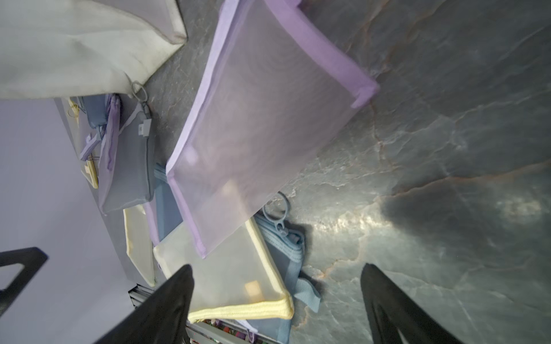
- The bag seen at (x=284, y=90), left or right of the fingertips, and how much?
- 0.4 cm right.
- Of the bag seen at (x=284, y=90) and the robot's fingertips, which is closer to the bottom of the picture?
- The robot's fingertips are closer to the bottom edge than the bag seen at (x=284, y=90).
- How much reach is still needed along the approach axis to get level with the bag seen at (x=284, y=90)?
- 8.1 cm more.
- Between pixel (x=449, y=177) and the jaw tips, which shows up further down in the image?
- In the image, the jaw tips appear further down.
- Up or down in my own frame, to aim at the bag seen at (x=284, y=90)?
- Up, as the camera sees it.
